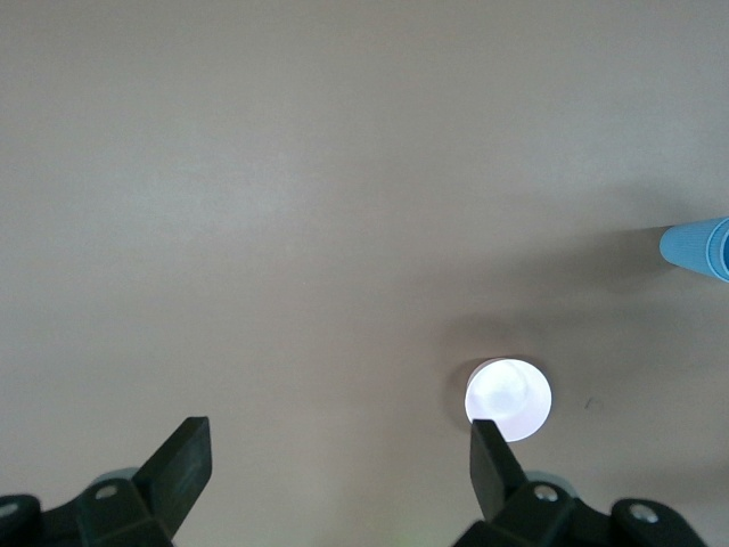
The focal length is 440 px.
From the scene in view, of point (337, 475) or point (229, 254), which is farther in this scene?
point (337, 475)

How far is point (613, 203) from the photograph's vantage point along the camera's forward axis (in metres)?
0.61

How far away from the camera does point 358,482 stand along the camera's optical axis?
0.66 meters

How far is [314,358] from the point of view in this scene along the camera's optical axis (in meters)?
0.64

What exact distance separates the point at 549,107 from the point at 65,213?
687 mm

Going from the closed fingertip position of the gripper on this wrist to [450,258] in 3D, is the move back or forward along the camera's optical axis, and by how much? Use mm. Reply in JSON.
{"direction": "forward", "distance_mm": 457}

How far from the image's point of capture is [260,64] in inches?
23.23

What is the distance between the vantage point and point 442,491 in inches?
26.19

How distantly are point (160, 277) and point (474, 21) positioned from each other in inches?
21.90

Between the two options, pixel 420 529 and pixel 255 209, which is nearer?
pixel 255 209

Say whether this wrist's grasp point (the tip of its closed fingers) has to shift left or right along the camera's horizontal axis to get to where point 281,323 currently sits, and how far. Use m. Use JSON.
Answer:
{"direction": "left", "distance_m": 0.113}

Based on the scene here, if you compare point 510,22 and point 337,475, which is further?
point 337,475

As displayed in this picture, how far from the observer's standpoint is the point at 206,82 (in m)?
0.59

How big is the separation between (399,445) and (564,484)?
0.26 m

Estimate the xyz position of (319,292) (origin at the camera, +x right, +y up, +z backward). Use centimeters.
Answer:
(-6.9, -2.0, -62.9)

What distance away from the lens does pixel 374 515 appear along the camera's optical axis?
67.1 centimetres

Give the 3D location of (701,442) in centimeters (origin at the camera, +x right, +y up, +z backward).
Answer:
(49.7, -24.5, -65.3)

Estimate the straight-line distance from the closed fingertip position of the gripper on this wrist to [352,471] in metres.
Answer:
0.55

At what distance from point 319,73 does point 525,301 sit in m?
0.42

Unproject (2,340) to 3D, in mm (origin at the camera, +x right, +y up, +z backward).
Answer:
(-535, -90, -641)

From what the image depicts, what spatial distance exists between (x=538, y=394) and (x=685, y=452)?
0.830ft

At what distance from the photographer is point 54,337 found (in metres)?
0.64

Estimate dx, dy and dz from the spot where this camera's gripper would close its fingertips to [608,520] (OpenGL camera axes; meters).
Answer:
(0.066, 0.007, 0.063)

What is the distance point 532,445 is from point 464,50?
56.9 cm

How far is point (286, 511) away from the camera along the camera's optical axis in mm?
671
